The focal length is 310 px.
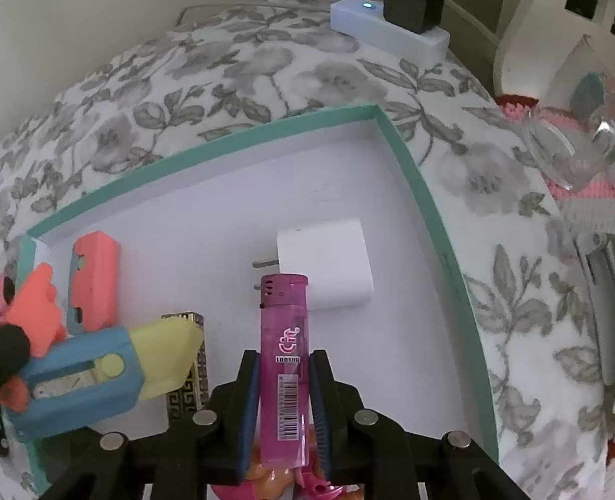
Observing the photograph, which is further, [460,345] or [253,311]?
[253,311]

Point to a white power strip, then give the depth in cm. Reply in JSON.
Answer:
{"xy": [391, 26], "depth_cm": 21.8}

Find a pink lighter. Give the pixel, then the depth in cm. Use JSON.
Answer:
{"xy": [283, 366], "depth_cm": 11.4}

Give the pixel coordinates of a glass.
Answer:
(590,136)

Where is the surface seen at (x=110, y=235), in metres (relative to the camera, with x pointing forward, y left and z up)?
(0.195, 0.146, 0.014)

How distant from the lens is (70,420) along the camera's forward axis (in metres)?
0.09

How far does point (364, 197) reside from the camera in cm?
18.4

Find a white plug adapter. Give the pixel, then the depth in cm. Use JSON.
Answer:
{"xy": [326, 266], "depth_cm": 14.2}

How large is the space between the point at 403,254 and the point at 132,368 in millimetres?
149

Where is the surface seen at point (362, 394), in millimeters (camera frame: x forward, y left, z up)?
(144, -30, -73)

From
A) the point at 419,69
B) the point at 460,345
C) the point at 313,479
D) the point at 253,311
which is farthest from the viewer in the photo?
the point at 419,69

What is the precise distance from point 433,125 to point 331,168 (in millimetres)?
90

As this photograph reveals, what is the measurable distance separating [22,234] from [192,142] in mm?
217

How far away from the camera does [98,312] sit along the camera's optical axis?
156mm

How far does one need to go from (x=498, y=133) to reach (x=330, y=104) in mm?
136

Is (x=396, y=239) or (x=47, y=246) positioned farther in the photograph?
(x=47, y=246)

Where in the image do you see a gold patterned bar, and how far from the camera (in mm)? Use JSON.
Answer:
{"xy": [188, 396], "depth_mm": 136}

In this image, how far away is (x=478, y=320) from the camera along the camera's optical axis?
0.15m

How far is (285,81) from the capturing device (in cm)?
23.5

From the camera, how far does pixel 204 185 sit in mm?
199

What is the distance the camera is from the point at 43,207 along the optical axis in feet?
0.74

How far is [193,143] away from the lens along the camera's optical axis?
0.725 feet

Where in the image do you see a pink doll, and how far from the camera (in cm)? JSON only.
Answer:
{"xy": [276, 481], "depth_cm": 10.9}
